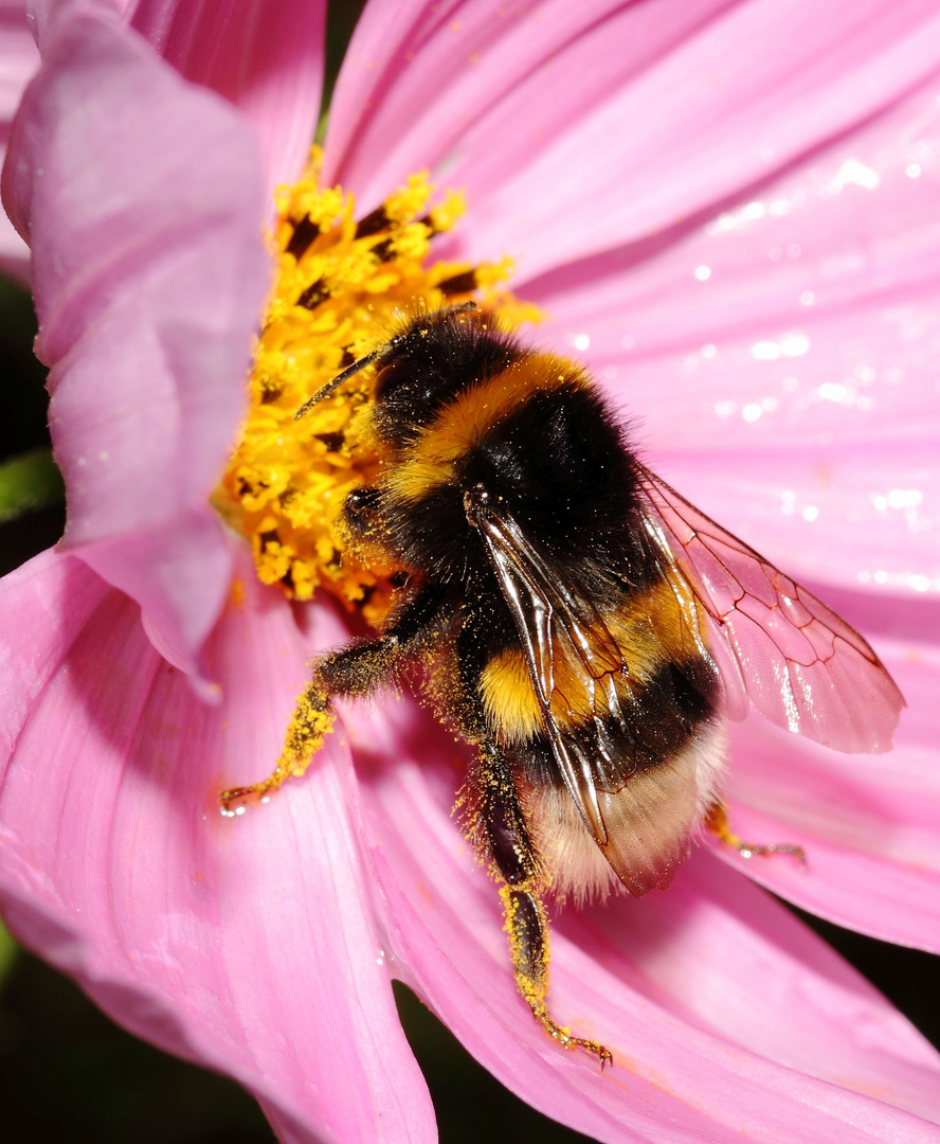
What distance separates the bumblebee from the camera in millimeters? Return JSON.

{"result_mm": 60}

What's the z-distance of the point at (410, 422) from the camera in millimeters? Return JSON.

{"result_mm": 63}

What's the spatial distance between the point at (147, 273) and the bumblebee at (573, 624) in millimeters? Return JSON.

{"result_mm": 16}

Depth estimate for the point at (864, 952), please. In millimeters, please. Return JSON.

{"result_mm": 87}

